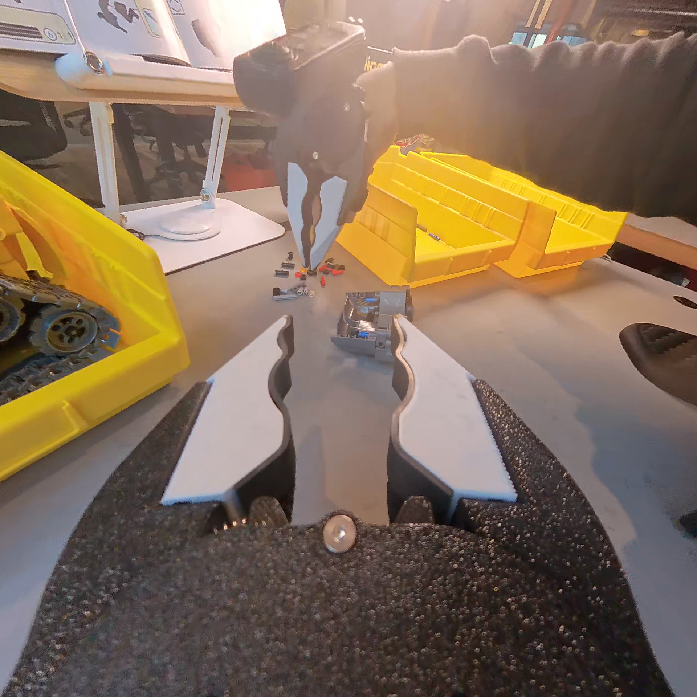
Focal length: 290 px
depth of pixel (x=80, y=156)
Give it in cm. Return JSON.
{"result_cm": 242.9}
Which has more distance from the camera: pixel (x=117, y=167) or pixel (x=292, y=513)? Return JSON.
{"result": "pixel (x=117, y=167)"}
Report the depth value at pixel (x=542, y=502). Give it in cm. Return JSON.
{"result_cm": 6.1}
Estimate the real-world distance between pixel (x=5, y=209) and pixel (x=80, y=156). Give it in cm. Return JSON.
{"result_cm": 340.1}
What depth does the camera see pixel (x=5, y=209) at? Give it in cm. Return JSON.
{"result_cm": 16.4}
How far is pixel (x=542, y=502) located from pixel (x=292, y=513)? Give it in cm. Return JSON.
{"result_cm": 14.5}
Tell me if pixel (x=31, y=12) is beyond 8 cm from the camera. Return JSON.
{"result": true}
